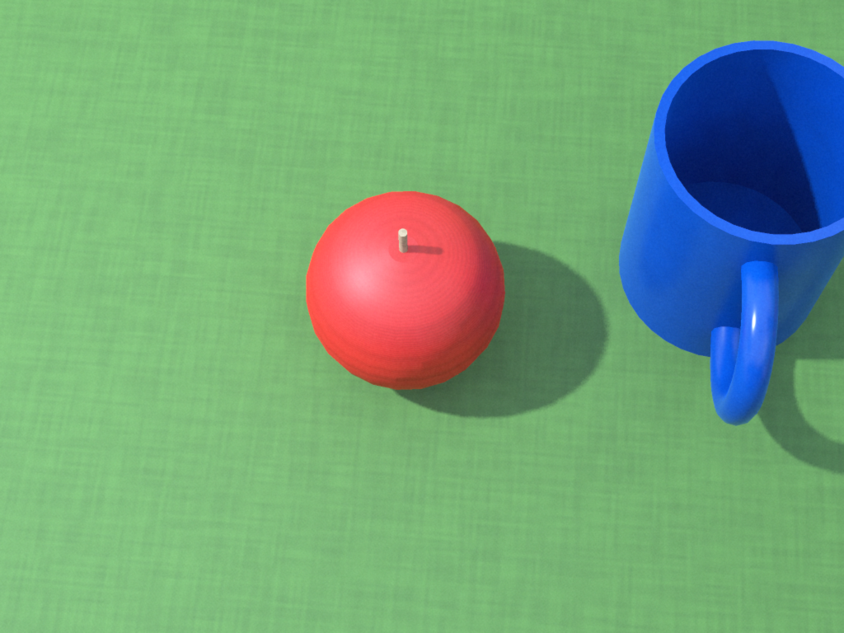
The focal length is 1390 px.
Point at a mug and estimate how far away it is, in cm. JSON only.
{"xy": [752, 176], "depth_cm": 45.8}
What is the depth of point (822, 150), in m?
0.422
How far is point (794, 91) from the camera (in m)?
0.411
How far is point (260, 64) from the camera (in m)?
0.491
